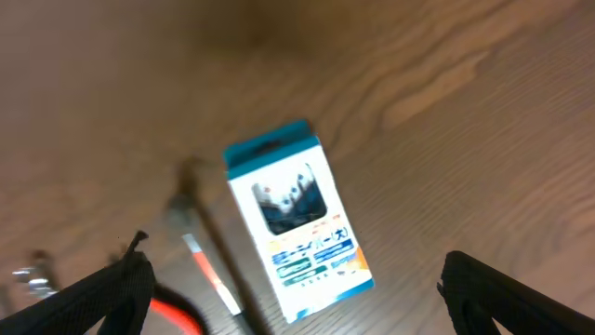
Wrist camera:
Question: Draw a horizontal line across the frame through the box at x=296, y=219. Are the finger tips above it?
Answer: no

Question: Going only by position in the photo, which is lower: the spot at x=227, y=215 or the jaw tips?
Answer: the jaw tips

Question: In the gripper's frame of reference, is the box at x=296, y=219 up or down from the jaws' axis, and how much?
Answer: 6.4 centimetres down

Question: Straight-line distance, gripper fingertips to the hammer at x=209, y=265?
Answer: about 17.9 centimetres

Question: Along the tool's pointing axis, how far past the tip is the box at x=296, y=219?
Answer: about 12.5 centimetres

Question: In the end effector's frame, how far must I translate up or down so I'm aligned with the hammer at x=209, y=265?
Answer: 10.9 centimetres down

